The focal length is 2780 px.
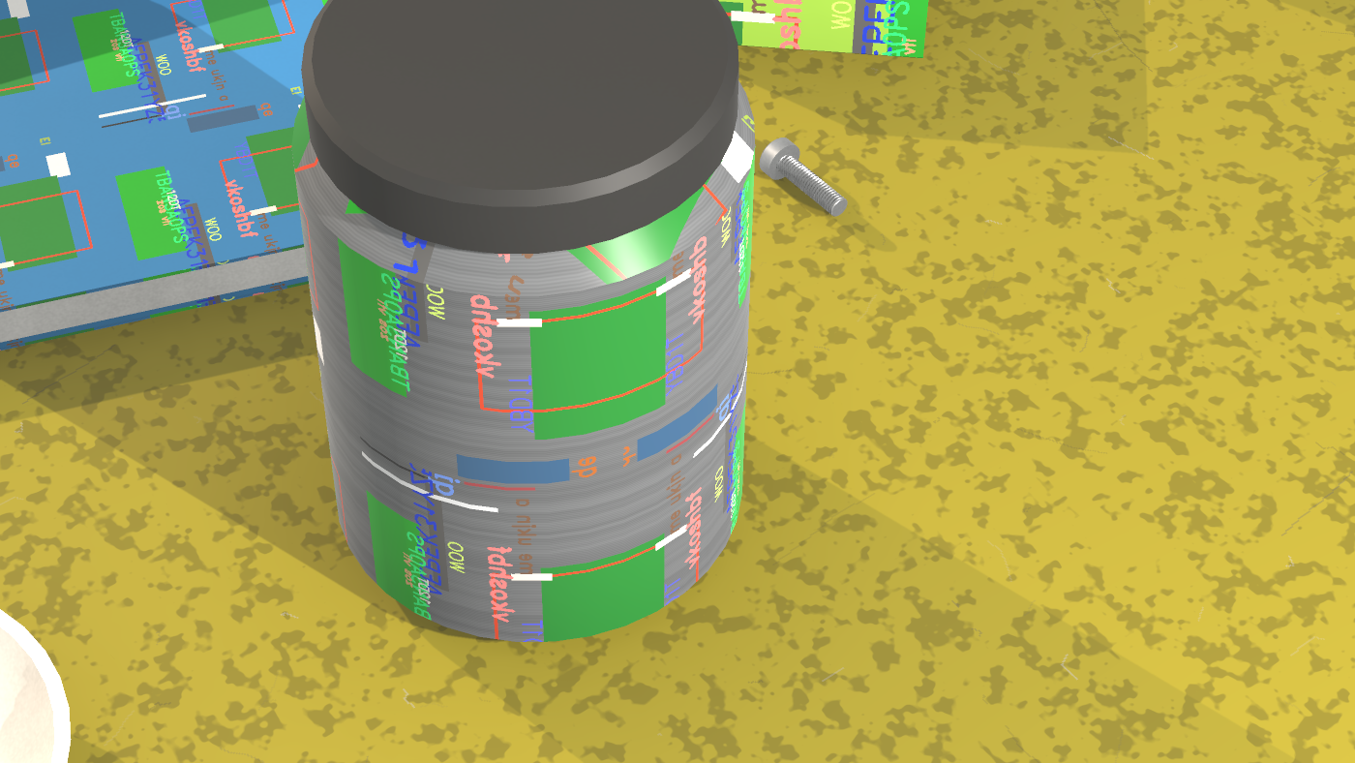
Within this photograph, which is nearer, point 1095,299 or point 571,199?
point 571,199

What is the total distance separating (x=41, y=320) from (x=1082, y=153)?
0.243 meters

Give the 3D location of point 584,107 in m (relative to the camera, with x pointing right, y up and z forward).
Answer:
(-0.016, 0.047, 0.481)

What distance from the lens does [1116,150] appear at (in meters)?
0.657

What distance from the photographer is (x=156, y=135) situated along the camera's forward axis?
25.18 inches

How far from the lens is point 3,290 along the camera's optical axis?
0.605 metres

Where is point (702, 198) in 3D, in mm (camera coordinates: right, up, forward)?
(4, 32, 490)

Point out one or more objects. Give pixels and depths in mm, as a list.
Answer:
- bolt (790, 167): 642 mm

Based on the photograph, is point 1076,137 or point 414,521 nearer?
point 414,521

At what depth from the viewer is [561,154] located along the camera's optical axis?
0.473 metres

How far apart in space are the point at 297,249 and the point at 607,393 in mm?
142

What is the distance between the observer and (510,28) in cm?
49.6

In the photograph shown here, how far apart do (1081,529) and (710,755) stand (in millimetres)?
96

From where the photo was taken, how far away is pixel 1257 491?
0.585 m

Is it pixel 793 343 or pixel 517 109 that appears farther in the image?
pixel 793 343

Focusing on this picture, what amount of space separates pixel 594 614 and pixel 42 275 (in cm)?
15.4

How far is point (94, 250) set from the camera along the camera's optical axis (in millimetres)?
614

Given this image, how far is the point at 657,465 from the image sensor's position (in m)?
0.522
